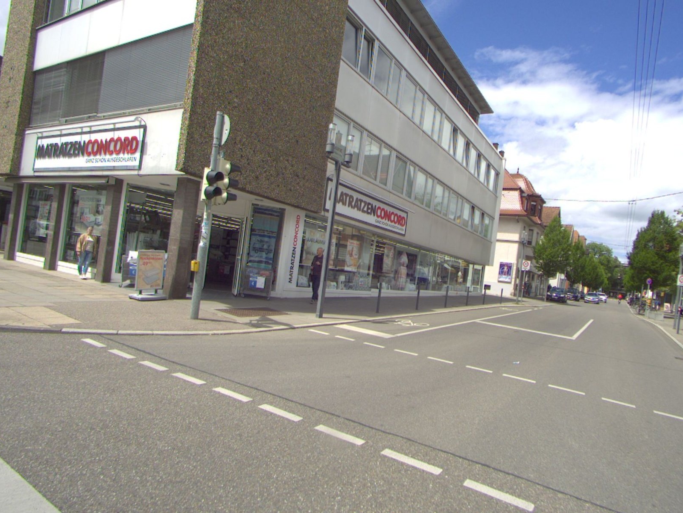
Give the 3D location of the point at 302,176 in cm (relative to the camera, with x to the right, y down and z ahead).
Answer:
(-113, -230, 1282)

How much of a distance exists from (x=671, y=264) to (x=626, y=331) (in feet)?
71.6

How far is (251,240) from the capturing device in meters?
13.3

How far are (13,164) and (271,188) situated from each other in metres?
9.88

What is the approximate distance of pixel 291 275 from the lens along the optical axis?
13692mm

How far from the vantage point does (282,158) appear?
1210 centimetres

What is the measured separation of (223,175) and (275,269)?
583 cm

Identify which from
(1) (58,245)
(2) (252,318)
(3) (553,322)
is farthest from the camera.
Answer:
(3) (553,322)

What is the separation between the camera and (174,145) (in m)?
10.3

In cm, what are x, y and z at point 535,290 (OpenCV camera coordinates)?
(2309, 392, 4860)

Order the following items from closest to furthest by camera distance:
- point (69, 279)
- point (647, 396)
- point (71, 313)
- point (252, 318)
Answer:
1. point (647, 396)
2. point (71, 313)
3. point (252, 318)
4. point (69, 279)

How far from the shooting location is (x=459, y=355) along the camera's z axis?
813 centimetres

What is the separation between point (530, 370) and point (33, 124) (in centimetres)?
1714

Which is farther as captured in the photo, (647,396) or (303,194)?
(303,194)

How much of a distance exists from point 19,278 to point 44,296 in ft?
10.1

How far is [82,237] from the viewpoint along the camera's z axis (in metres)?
12.8

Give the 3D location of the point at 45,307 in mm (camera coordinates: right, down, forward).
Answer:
(-5269, 879, 7869)

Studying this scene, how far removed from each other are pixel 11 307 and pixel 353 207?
10357mm

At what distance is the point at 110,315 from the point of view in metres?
7.74

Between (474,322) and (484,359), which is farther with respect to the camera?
(474,322)

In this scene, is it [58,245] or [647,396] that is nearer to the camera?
[647,396]

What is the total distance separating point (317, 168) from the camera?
527 inches

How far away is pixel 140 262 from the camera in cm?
991
